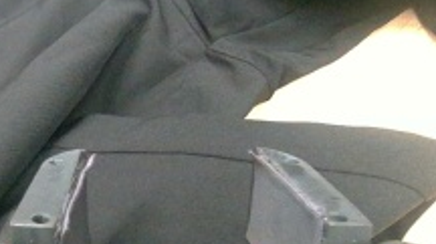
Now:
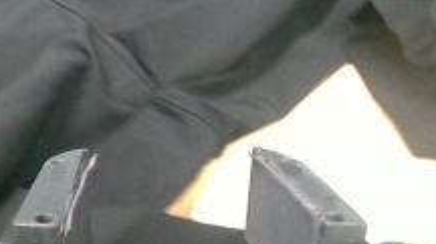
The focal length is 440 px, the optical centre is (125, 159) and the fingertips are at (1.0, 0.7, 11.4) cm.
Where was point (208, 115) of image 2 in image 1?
[259, 62]
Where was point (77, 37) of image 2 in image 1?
out of view
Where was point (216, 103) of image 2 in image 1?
[267, 51]
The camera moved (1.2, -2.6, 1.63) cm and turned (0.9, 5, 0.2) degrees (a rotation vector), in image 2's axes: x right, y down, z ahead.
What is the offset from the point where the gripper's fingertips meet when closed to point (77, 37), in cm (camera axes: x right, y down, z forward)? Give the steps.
In image 1: out of view, so can't triangulate
Depth by eye ≈ 20.6 cm
Right of the camera = (x − centre x) × depth / focal length = (77 − 125) × 20.6 / 440 = -2.2 cm
Down from the camera = (y − centre y) × depth / focal length = (37 − 159) × 20.6 / 440 = -5.7 cm
Offset = (right, down, depth) − fingertips = (-2.2, -5.7, 20.6) − (1.0, 0.7, 11.4) = (-3.2, -6.4, 9.2) cm
Between the fingers? no
